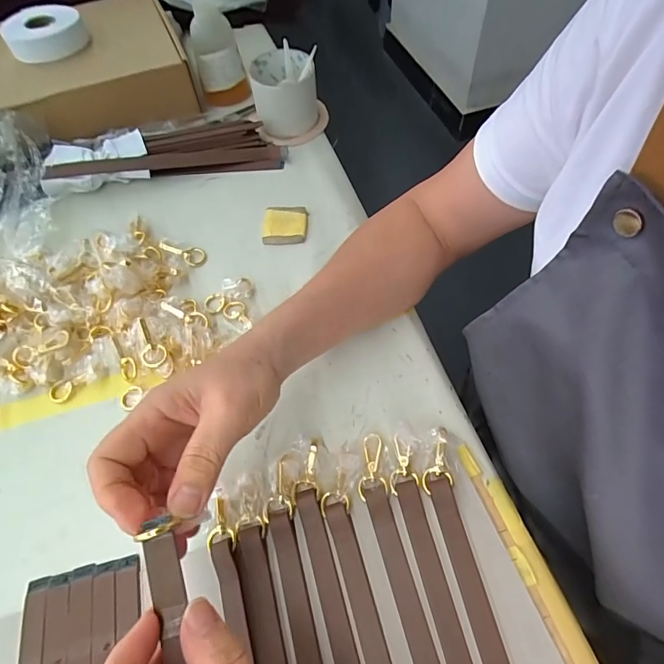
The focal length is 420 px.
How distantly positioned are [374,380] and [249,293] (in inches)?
5.92

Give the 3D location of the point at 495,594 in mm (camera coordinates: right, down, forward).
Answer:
(107, 172, 279)

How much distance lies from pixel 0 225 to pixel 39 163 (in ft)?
0.279

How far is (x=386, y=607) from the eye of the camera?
27.9 cm

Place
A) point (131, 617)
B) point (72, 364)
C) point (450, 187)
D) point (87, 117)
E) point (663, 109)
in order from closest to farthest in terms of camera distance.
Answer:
point (663, 109), point (131, 617), point (450, 187), point (72, 364), point (87, 117)

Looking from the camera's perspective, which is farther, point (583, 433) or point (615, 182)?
point (583, 433)

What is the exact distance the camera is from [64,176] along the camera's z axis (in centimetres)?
48.7

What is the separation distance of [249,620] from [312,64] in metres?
0.585

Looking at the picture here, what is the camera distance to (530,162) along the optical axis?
0.921ft

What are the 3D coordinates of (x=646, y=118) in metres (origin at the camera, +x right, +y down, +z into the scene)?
(0.153, -0.104, 0.206)

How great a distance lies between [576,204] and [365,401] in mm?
207

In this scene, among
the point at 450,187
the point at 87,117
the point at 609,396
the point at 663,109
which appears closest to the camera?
the point at 663,109

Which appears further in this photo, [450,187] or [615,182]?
[450,187]

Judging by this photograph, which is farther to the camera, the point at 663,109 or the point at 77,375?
the point at 77,375

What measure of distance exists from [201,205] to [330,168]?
0.170 metres

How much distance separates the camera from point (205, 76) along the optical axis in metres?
0.561

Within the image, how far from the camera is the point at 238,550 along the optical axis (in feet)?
0.983

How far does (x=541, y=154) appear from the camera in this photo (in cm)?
27.4

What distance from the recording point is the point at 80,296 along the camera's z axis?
1.371 feet

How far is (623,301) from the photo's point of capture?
0.744ft

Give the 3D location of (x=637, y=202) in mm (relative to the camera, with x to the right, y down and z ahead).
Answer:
(149, -63, 207)

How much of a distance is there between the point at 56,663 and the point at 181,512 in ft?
0.522

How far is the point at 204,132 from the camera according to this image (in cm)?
53.1
